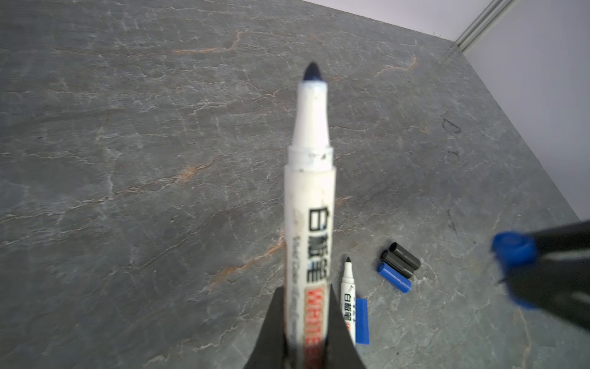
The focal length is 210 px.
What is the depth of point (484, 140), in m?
0.42
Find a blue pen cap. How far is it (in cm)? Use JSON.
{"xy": [515, 250], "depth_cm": 9.4}
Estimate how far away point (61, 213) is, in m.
0.17
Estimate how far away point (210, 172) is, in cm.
21.7
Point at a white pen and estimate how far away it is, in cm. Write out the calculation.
Location: (310, 171)
Opposite edges: (284, 215), (333, 216)
Span in pixels = √((333 - 284)² + (216 - 215)²) = 49 px
Physical span ≈ 1.2 cm
Distance from the camera = focal length · physical span / span in pixels = 210 · 1.2 / 49 = 5.1 cm
